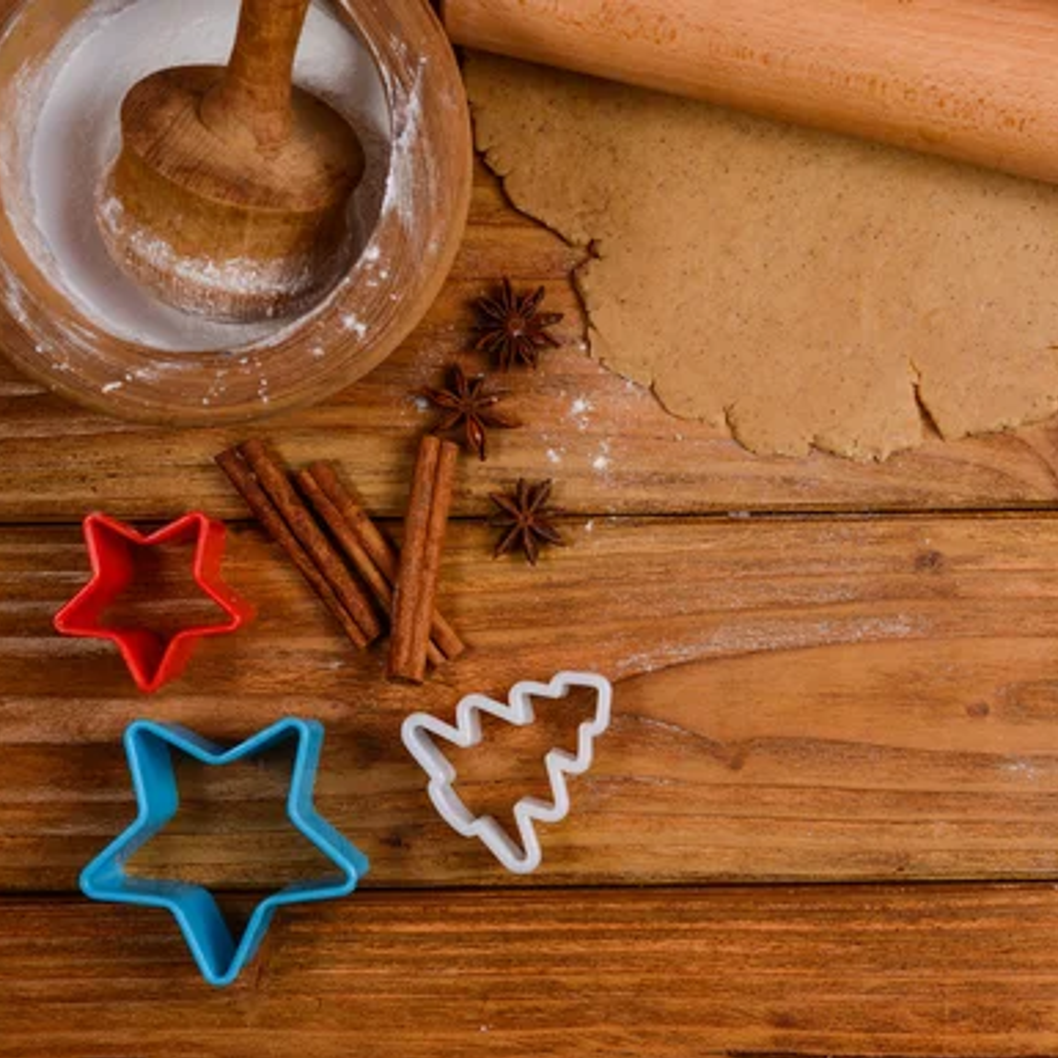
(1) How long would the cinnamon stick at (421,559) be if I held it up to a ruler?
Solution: About 7.6 centimetres
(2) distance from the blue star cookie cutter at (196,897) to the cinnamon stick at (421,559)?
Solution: About 12.9 centimetres
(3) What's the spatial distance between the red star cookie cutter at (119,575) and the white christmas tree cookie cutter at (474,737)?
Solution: About 12.5 centimetres
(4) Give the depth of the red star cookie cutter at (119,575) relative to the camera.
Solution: About 75.3 centimetres
